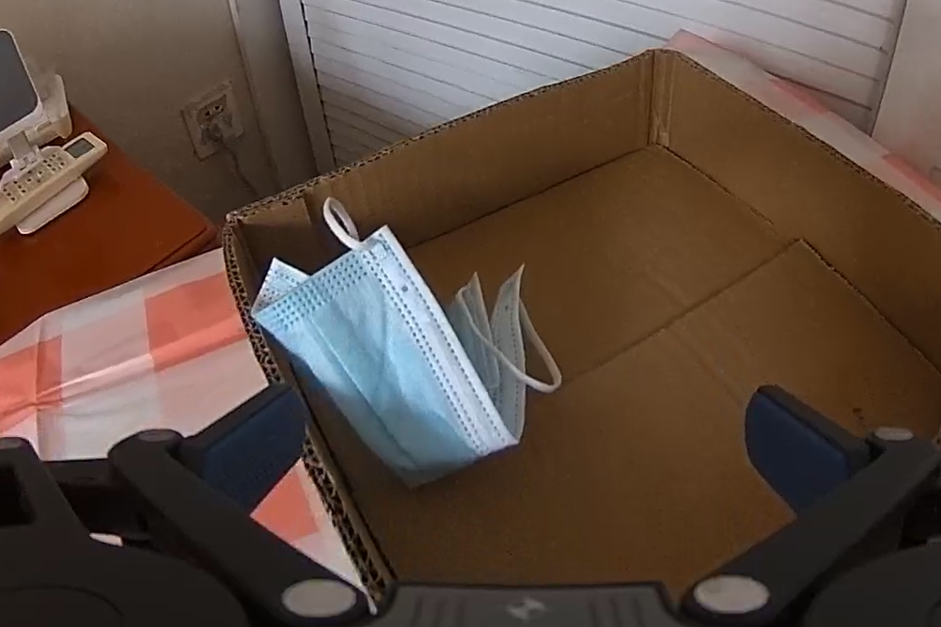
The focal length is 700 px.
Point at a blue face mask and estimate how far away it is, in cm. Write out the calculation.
Pixel: (431, 385)
Opposite edges: (339, 258), (521, 432)
Apparent size = √((521 - 339)² + (432 - 258)²) = 252 px
Real size ≈ 8.7 cm
Distance = focal length × real size / apparent size = 700 × 8.7 / 252 = 24.2 cm
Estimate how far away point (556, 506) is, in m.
0.244
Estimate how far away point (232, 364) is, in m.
0.315
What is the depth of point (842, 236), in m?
0.308
